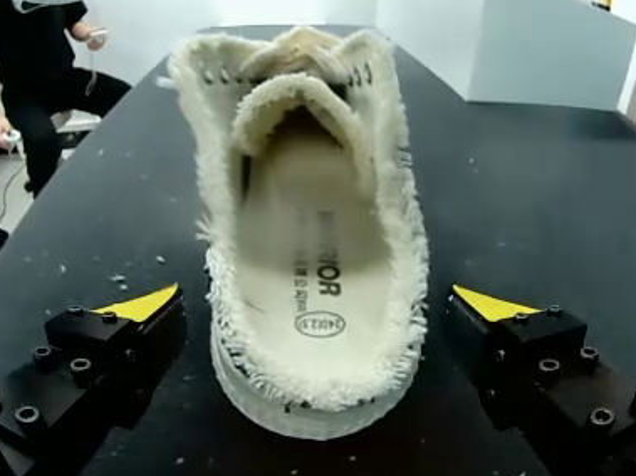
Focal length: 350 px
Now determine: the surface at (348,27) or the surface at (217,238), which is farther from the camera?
surface at (348,27)
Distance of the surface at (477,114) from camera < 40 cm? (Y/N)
Y
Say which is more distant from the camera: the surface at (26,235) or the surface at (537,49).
surface at (537,49)
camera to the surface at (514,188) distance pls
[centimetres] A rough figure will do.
23
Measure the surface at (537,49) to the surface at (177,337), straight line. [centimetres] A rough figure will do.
41
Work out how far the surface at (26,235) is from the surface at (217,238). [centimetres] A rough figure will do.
16
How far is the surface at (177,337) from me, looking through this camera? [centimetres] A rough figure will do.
10
